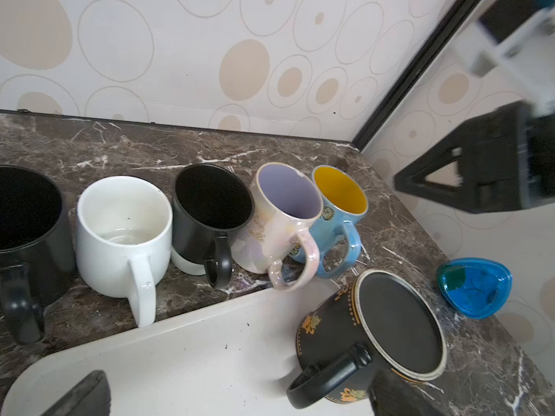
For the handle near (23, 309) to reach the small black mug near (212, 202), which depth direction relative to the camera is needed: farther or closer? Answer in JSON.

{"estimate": "farther"}

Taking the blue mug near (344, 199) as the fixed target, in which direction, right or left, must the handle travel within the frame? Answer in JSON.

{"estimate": "right"}

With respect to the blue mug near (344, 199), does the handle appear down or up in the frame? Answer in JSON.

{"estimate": "down"}

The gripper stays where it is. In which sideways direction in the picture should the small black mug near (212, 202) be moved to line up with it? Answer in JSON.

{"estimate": "right"}

